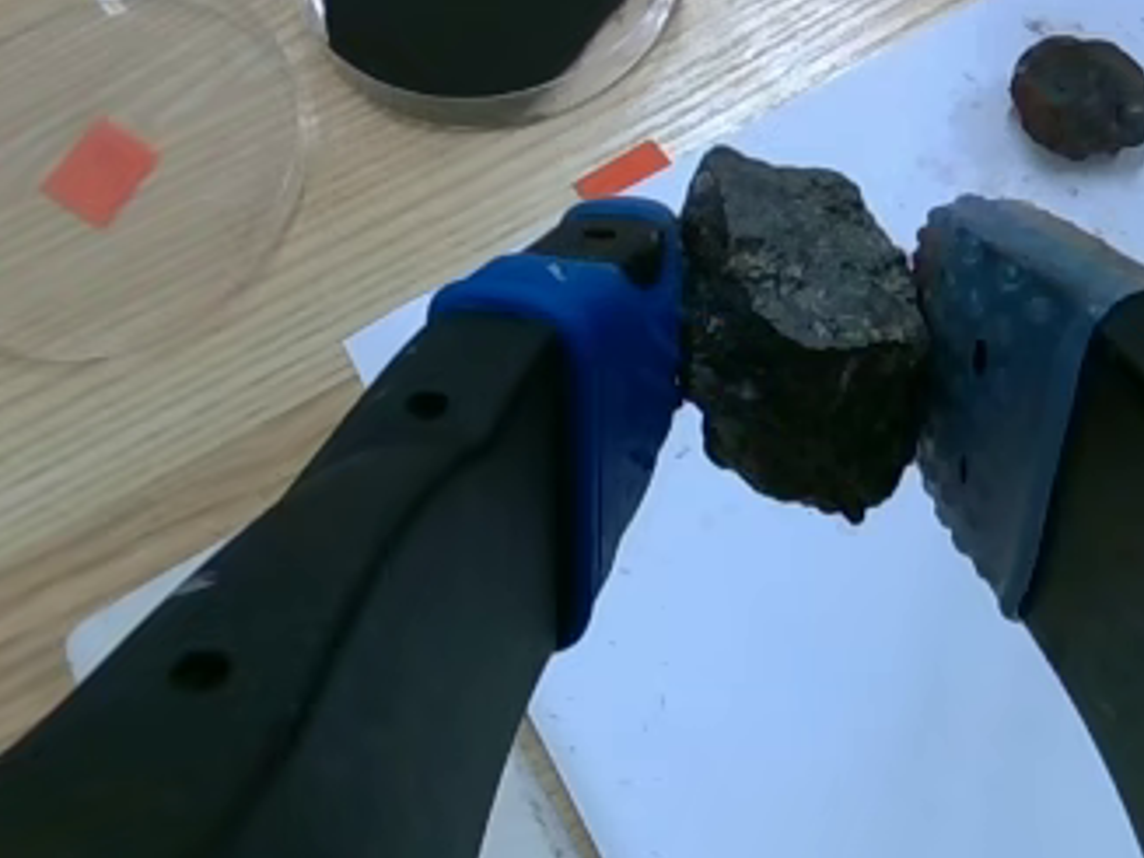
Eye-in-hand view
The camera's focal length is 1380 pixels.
Judging from the image, the rough grey mineral chunk at pixel (802,323) is about 0.04 m long.
